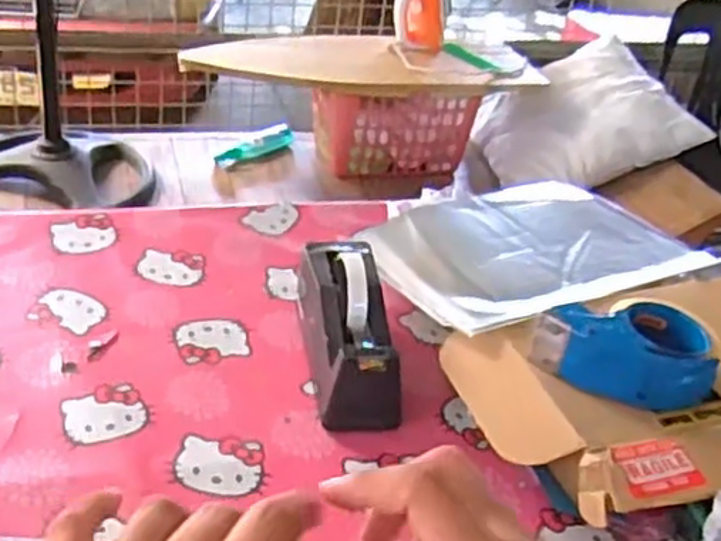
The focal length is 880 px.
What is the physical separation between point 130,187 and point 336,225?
0.82m

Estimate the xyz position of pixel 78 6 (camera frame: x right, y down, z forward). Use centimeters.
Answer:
(-85.6, -80.3, 263.1)

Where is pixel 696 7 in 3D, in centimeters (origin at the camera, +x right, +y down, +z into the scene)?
(82.8, -64.8, 221.1)

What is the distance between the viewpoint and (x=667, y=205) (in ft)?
5.88

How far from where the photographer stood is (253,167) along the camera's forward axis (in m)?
1.99

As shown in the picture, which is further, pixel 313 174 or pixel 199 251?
pixel 313 174

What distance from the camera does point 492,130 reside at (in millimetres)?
2099

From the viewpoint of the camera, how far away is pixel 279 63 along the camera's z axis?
6.223 ft

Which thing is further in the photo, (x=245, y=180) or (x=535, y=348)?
(x=245, y=180)

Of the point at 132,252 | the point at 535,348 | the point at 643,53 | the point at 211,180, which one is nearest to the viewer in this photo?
the point at 535,348

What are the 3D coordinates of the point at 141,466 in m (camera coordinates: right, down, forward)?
(-0.196, 0.175, 0.778)

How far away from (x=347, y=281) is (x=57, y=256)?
1.225 ft

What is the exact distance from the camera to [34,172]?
1.76 meters

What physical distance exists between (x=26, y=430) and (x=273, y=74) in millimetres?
1249

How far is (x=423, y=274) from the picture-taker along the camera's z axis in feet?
3.26

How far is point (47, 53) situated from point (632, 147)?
4.002 ft

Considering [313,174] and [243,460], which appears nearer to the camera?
[243,460]

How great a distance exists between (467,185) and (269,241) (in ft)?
3.48

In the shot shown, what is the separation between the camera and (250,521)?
0.30 m

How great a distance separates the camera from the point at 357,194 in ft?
6.53

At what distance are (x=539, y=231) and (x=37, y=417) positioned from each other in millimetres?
627

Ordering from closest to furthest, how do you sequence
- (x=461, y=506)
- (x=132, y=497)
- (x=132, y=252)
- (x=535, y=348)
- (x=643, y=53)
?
1. (x=461, y=506)
2. (x=132, y=497)
3. (x=535, y=348)
4. (x=132, y=252)
5. (x=643, y=53)

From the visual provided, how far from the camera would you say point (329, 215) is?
3.796 feet
